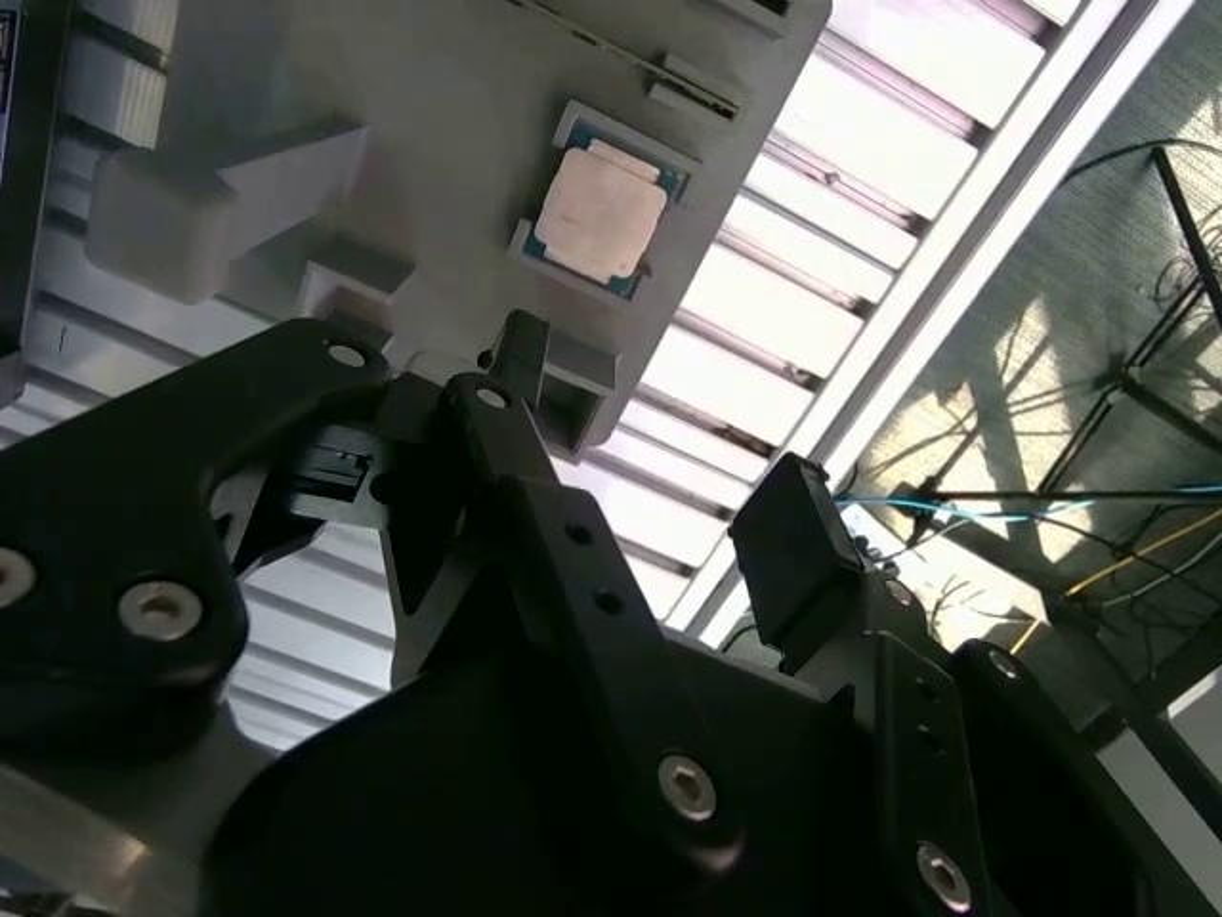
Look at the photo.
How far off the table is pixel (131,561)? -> roughly 269 millimetres
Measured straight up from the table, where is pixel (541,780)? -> roughly 275 millimetres
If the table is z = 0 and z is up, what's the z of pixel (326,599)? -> roughly 0 millimetres
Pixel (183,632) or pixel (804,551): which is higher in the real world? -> pixel (183,632)
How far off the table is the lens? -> roughly 320 millimetres
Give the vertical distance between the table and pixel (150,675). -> roughly 279 millimetres
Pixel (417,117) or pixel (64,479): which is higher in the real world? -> pixel (64,479)
